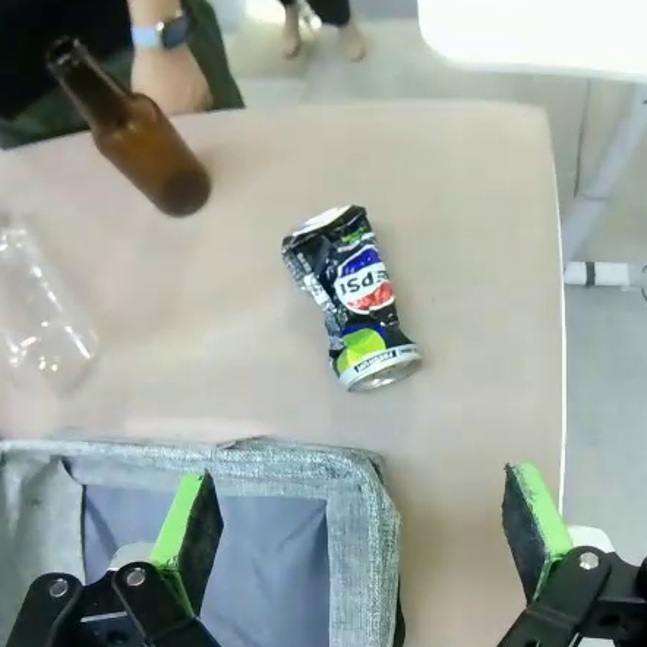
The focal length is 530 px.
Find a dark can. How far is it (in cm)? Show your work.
Pixel: (354, 297)
Opposite edges: (322, 311), (392, 284)
Apparent size = sqrt((392 - 322)^2 + (311 - 284)^2) = 75 px
True size: about 5.2 cm
Distance from the camera = focal length * true size / apparent size = 530 * 5.2 / 75 = 36.7 cm
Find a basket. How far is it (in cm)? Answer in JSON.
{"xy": [245, 454], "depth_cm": 29.5}
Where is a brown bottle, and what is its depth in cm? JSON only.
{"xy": [138, 132], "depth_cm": 32.9}
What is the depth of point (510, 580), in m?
0.328
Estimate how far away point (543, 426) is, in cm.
35.0
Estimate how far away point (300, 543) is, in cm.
34.6
